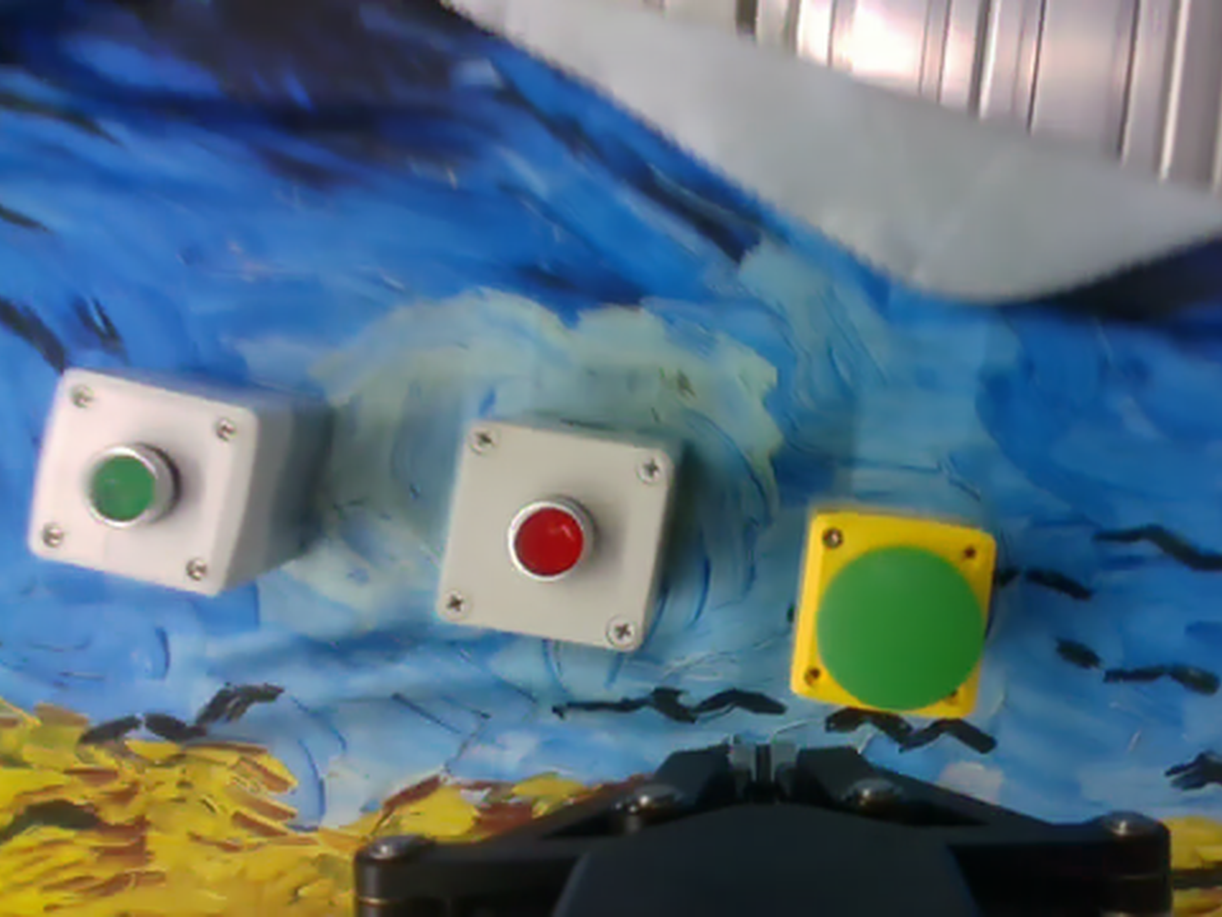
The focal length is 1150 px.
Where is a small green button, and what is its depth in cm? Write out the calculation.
Position in the image: (897, 615)
Edges: (818, 629), (983, 629)
Size in pixels = 983 - 818 = 165 px
Physical size: about 5.8 cm
Depth = focal length * physical size / size in pixels = 1150 * 5.8 / 165 = 40.4 cm
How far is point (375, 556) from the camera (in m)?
0.481
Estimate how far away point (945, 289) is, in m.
0.477
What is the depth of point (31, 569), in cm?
47.9
